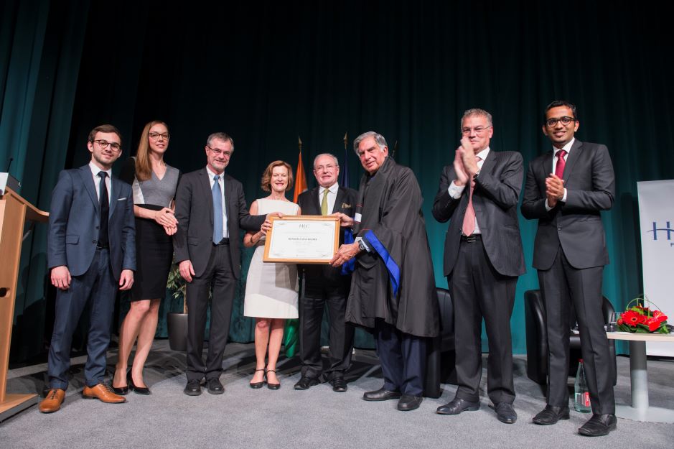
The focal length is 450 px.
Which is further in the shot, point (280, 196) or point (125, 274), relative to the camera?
point (280, 196)

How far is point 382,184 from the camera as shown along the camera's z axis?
2.81m

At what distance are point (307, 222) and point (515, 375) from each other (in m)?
2.22

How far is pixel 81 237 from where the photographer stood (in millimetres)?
2510

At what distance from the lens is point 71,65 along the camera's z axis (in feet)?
13.7

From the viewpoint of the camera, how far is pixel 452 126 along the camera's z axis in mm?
5391

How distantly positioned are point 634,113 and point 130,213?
5239 millimetres

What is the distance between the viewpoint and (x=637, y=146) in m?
5.03

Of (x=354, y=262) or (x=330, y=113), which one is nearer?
(x=354, y=262)

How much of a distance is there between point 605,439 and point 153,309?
260 centimetres

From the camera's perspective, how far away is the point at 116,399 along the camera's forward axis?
255cm

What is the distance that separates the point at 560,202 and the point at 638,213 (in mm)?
3207

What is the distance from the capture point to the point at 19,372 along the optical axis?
3.42 m

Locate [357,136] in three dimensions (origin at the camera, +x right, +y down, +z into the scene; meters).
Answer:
(0.25, -1.09, 5.61)

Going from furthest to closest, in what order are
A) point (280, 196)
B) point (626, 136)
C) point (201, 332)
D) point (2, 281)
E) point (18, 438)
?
point (626, 136)
point (280, 196)
point (201, 332)
point (2, 281)
point (18, 438)

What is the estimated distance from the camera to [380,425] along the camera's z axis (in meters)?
2.24

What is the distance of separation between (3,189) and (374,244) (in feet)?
6.45

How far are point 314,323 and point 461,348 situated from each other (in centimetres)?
105

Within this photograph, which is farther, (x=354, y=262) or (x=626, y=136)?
(x=626, y=136)

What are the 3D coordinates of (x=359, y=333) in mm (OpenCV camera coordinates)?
(254, 1248, 5203)

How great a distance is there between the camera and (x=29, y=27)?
370 cm

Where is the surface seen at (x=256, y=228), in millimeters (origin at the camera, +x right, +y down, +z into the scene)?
(-554, 25, 3133)

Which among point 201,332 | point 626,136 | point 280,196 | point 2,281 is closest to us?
point 2,281
